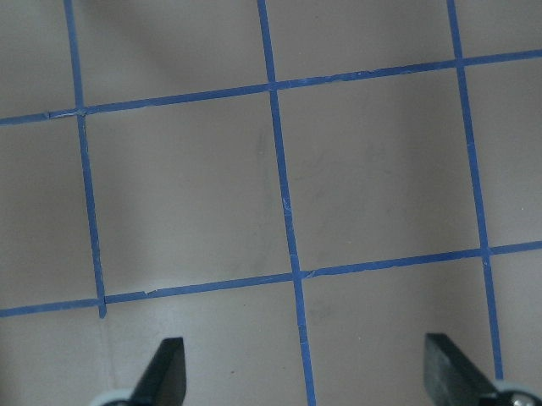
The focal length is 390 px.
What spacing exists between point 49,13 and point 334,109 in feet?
1.24

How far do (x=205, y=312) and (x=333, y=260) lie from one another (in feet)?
0.57

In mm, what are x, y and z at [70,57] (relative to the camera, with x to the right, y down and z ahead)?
(-254, -183, 493)

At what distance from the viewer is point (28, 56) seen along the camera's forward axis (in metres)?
0.49

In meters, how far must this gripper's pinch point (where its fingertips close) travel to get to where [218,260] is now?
0.34

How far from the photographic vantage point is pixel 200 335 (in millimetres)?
494

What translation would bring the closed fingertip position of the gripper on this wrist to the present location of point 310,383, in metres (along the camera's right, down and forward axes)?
(0.035, 0.169, 0.333)

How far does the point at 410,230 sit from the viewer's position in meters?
0.49

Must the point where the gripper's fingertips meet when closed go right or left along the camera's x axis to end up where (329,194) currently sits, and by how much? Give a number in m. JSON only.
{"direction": "right", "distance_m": 0.060}

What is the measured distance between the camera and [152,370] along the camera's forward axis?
12.0 cm

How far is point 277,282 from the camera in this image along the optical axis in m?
0.49

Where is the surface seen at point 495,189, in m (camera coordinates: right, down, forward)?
(0.280, -0.018, 0.493)

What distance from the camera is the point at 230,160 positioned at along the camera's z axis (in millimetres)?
494

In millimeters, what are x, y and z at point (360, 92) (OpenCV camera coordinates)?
(110, -138, 493)

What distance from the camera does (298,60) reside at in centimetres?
49.3

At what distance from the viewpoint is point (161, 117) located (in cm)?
49.3

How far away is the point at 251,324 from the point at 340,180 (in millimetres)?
212

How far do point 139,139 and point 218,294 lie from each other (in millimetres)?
219

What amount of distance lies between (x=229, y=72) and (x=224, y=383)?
391 millimetres

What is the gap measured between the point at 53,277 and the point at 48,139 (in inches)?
6.87

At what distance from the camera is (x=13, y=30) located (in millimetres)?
493

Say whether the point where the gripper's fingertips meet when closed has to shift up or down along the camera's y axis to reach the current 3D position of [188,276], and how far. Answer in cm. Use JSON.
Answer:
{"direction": "down", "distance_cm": 3.4}
